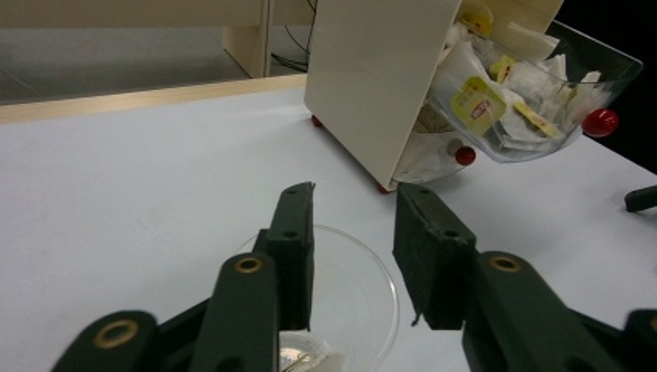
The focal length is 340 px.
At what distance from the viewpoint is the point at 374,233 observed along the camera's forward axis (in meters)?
0.287

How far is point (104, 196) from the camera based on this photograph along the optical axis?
0.859 ft

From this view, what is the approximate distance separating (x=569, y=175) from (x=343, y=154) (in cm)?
28.8

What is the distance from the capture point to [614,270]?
306mm

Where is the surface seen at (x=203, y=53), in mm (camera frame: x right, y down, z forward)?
(-769, -818, 2061)

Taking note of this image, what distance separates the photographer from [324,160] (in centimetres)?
34.8

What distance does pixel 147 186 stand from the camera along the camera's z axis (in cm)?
27.7

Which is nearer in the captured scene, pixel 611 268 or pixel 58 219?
pixel 58 219

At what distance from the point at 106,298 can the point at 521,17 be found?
374 millimetres

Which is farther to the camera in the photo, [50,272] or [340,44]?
[340,44]

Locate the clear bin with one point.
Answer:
[544, 148]

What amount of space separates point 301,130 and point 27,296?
267 millimetres

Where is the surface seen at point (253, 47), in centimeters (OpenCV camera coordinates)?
(-40.2, -74.1, 178.8)

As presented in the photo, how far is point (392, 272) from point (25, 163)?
0.308 meters

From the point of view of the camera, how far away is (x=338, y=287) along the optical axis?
244mm

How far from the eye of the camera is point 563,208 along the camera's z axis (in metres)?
0.363

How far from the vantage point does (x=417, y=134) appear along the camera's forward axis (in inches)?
10.85

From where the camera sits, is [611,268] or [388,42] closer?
[388,42]

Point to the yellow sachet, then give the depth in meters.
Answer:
[479,106], 0.212 meters
